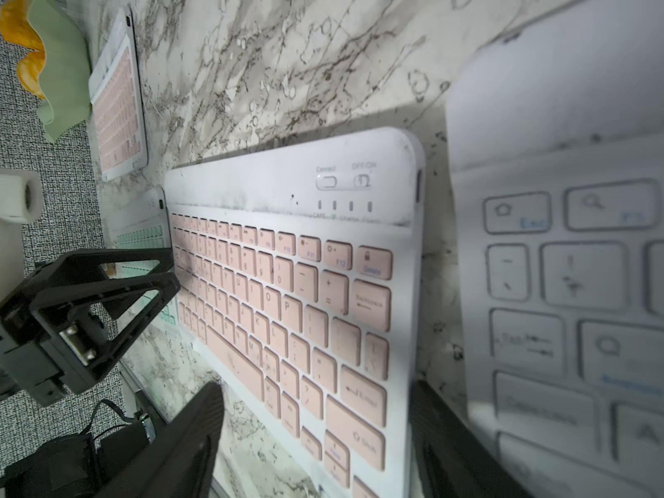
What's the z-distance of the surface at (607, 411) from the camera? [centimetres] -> Approximately 7.1 centimetres.
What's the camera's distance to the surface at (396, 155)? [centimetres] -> Approximately 8.9 centimetres.
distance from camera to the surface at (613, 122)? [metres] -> Approximately 0.063 metres.
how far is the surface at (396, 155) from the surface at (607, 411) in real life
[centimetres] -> Approximately 8.0 centimetres.
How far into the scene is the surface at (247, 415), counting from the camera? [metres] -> Approximately 0.206 metres.
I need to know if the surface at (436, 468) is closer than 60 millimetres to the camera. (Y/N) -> N.
